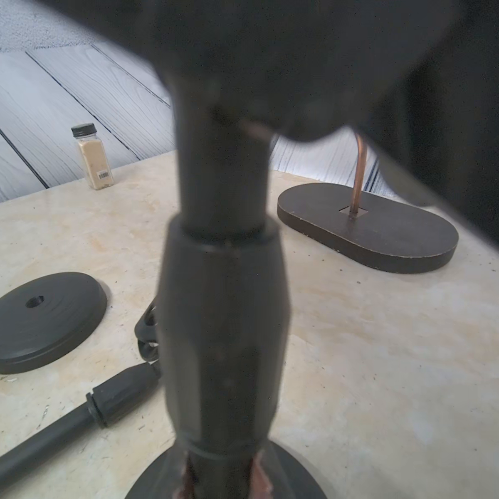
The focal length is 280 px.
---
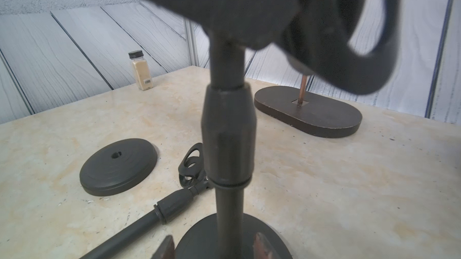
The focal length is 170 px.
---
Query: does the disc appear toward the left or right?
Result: left
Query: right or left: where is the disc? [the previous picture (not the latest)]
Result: left
